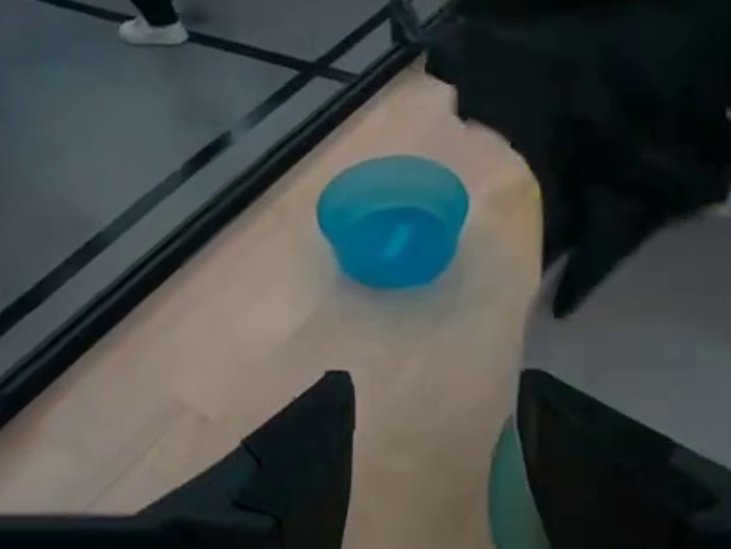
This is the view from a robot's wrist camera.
1. Need to know how much deeper the cyan bowl seen at <391, 221> is than pixel <36, 488>. [cm]
13.1 cm
2. Pixel <242, 266> — depth in cm?
49.1 cm
3. Tell me the distance from the camera to pixel <70, 235>. [cm]
173.2 cm
